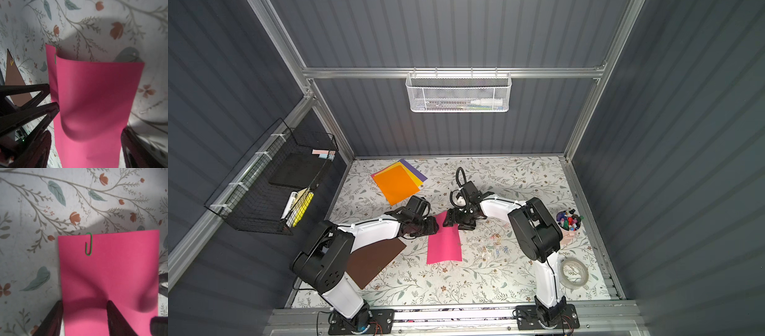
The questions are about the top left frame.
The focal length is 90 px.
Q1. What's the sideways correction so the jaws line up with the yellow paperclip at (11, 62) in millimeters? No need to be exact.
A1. left: 205

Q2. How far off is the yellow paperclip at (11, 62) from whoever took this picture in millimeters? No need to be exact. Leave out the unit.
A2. 253

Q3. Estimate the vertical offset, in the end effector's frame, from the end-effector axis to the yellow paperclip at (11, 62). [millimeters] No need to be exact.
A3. up: 20

